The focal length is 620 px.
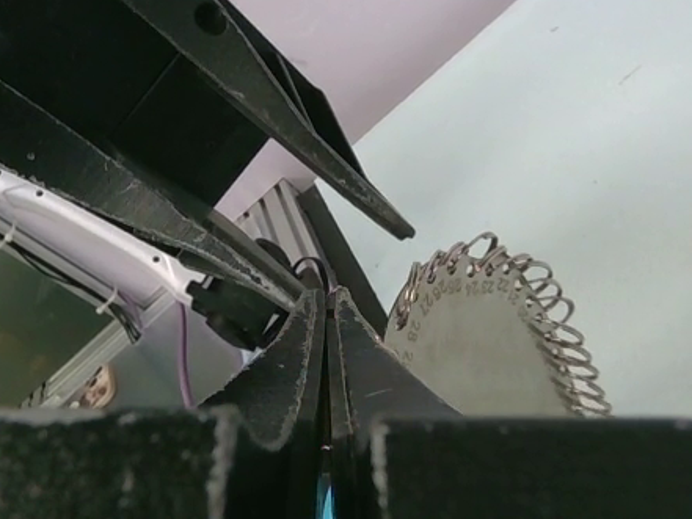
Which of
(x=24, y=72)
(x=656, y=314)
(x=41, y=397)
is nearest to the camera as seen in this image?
(x=24, y=72)

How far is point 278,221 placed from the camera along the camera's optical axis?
0.79 m

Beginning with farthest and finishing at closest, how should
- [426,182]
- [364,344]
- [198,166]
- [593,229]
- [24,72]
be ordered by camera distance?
[426,182], [593,229], [198,166], [24,72], [364,344]

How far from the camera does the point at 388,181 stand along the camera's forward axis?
2.303ft

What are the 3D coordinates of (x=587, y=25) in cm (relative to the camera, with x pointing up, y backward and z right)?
(24.4, -63.2, 25.2)

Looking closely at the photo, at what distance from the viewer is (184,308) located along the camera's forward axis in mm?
822

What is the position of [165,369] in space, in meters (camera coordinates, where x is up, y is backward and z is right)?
(-0.137, -0.768, -0.226)

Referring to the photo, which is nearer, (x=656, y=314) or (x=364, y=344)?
(x=364, y=344)

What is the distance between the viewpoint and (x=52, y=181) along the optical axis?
0.564 feet

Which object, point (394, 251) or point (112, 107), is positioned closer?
point (112, 107)

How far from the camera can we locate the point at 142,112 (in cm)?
18.9

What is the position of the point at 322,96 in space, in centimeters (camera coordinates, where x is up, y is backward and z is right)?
(6.3, -23.5, -0.9)

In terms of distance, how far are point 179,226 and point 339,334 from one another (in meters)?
0.09

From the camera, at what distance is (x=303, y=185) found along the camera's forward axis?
2.825ft

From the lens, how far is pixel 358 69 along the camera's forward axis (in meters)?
0.79

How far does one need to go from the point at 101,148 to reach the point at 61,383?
845 mm

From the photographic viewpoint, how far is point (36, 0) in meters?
0.16

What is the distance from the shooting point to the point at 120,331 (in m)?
0.88

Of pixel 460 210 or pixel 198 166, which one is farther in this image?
pixel 460 210

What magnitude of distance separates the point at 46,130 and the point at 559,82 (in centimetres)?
55.1

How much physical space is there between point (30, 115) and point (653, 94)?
51.6 cm

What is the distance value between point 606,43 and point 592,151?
0.14 meters

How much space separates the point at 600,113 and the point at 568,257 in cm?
15.5
